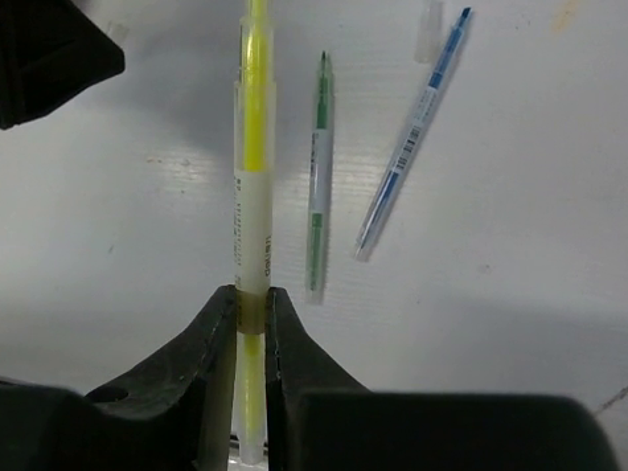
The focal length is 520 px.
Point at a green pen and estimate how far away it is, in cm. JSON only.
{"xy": [316, 172], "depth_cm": 30.3}
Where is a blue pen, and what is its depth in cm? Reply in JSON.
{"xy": [413, 132], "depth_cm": 28.0}
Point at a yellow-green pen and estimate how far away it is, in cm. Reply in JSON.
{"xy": [253, 185], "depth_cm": 12.5}
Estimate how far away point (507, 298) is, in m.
0.269
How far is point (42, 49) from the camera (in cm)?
22.8
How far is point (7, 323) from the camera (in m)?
0.402
